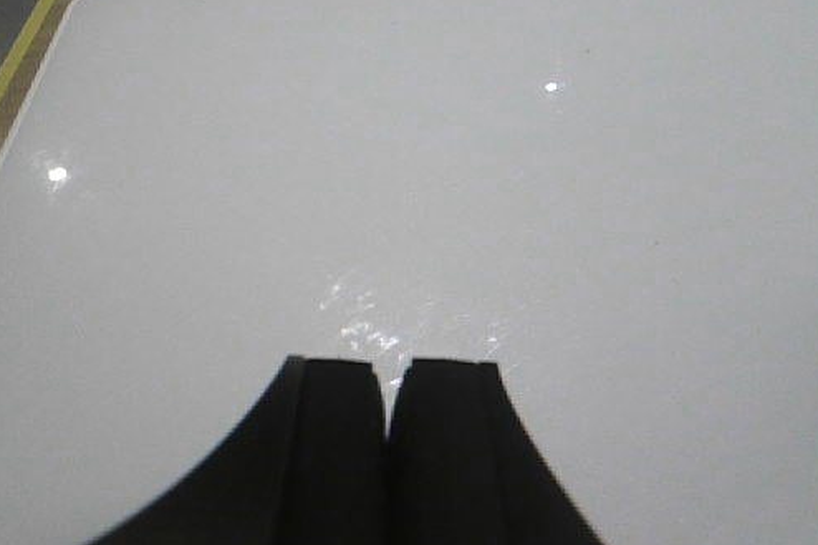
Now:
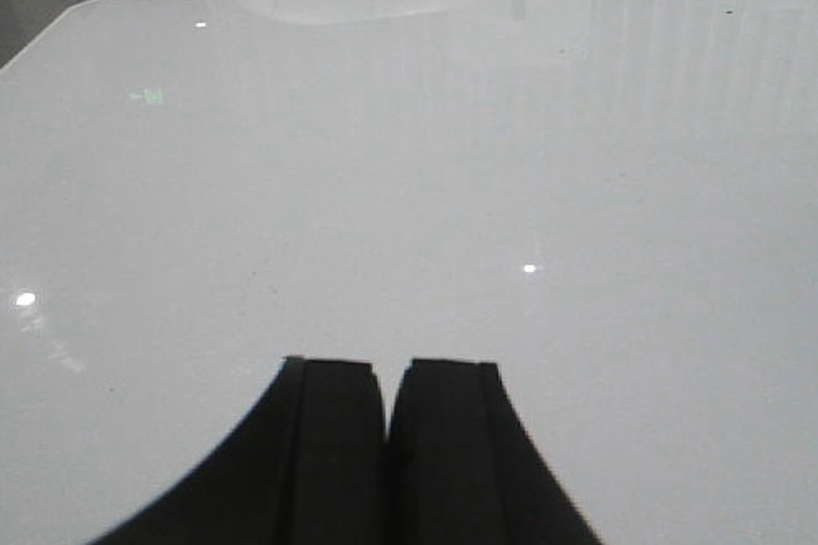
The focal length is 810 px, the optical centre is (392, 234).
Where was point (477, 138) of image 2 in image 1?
[513, 191]
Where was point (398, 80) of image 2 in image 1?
[425, 103]
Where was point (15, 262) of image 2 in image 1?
[95, 385]
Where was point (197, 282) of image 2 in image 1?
hidden
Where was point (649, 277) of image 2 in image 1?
[691, 388]
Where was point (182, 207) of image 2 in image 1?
[238, 303]
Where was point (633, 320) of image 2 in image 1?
[678, 447]
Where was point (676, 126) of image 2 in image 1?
[712, 166]
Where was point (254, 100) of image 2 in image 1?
[284, 141]
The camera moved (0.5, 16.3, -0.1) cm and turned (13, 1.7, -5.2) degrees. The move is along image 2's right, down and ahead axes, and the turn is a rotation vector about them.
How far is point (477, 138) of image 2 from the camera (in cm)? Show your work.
In image 1: (513, 191)
Lens distortion: small
With the camera's turn undone = (513, 191) rotated by (-13, -1.7, 5.2) degrees = (485, 386)
Disparity in y = 386 - 138 = 248 px
Pixels from centre = 386 - 234 = 152 px
Depth = (focal length * move down - pixels from centre * move ahead) / disparity = (810 * 16.3 - 152 * (-0.1)) / 248 = (13203 - (-15.2)) / 248 = 13218.2 / 248 = 53.3 cm
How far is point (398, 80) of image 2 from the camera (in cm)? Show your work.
In image 1: (425, 103)
Lens distortion: small
With the camera's turn undone = (425, 103) rotated by (-13, -1.7, 5.2) degrees = (404, 290)
Disparity in y = 290 - 80 = 210 px
Pixels from centre = 290 - 234 = 56 px
Depth = (focal length * move down - pixels from centre * move ahead) / disparity = (810 * 16.3 - 56 * (-0.1)) / 210 = (13203 - (-5.6)) / 210 = 13208.6 / 210 = 62.9 cm
